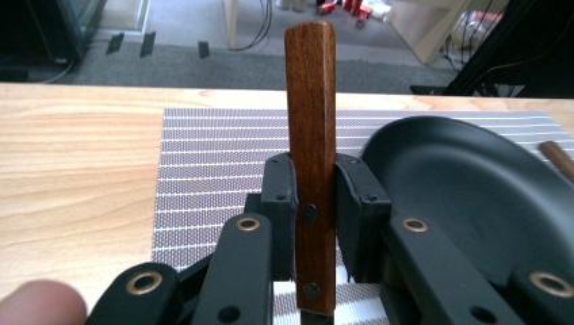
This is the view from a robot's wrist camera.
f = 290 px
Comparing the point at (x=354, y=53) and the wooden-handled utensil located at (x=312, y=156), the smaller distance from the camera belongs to the wooden-handled utensil located at (x=312, y=156).
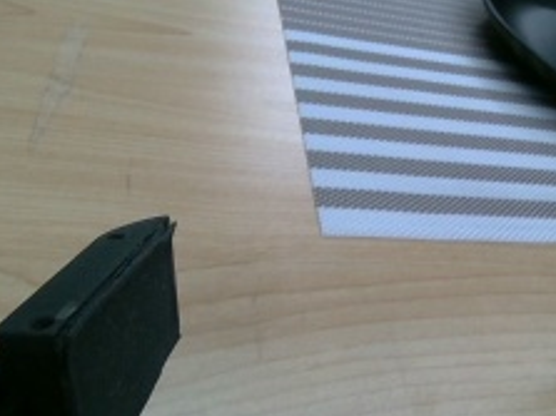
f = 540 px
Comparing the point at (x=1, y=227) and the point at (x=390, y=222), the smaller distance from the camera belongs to the point at (x=1, y=227).
